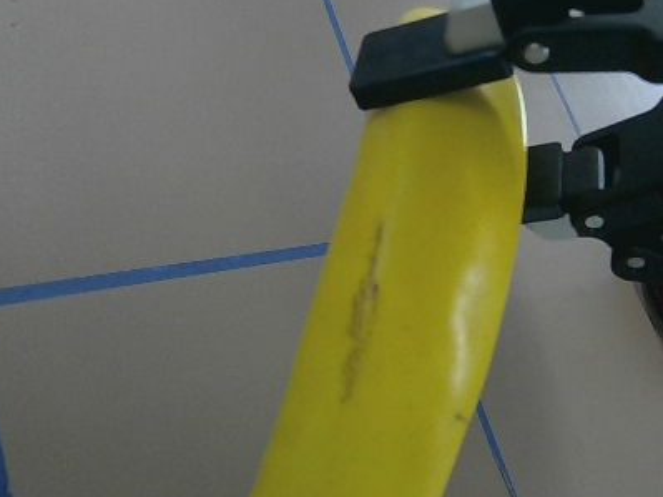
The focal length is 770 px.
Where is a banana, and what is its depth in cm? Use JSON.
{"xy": [391, 363], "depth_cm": 17.3}
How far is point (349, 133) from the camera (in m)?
0.70
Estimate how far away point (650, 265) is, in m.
0.23
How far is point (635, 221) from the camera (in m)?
0.22
